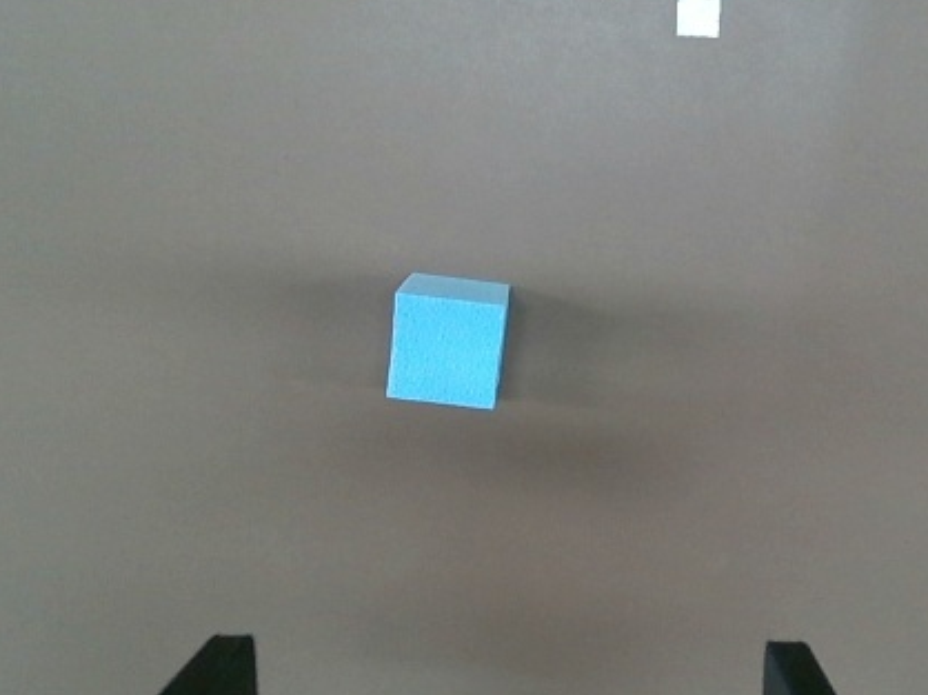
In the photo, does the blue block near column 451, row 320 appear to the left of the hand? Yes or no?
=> yes
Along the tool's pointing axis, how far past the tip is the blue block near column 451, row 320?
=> around 30.5 cm
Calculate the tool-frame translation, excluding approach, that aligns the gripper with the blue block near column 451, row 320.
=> left by 5.3 cm, up by 4.1 cm
